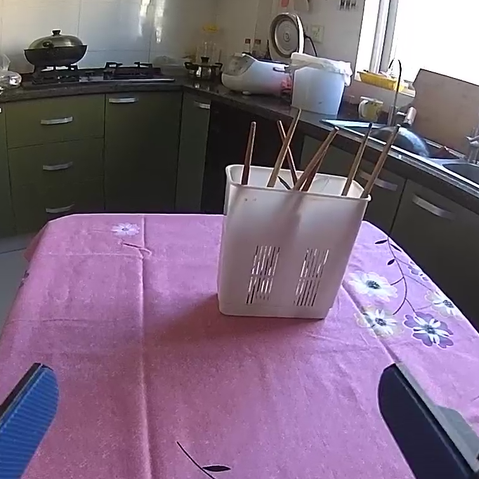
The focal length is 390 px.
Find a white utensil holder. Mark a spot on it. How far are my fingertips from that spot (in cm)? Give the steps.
Where the fingertips would meet: at (216, 362), depth: about 13.1 cm
White utensil holder: at (285, 243), depth: about 39.0 cm
Ahead = object depth - fingertip depth = 39.0 - 13.1 = 25.9 cm
Right of the fingertips: about 7.0 cm
Down from the fingertips: about -5.1 cm
Distance = sqrt(ahead^2 + right^2 + down^2) = sqrt(25.9^2 + 7.0^2 + (-5.1)^2) = 27.3 cm
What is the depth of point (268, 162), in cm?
138.8
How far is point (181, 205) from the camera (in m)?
2.10
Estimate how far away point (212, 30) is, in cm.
215.0
